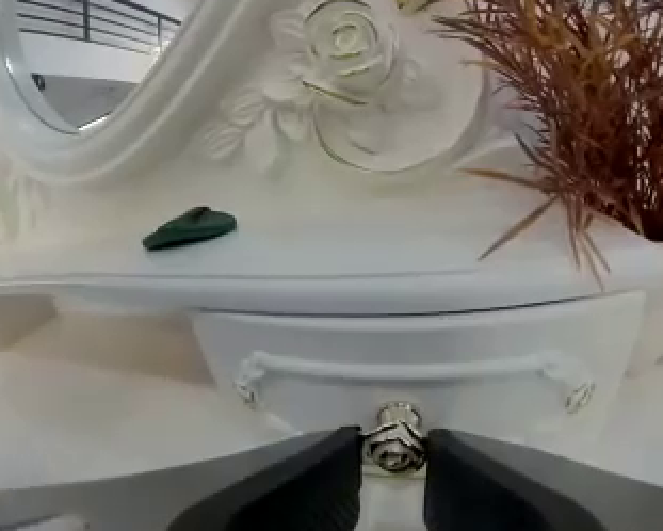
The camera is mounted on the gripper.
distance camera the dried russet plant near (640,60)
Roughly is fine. 77 millimetres
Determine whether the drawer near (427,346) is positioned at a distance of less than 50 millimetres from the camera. No
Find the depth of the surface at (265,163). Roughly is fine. 230 millimetres
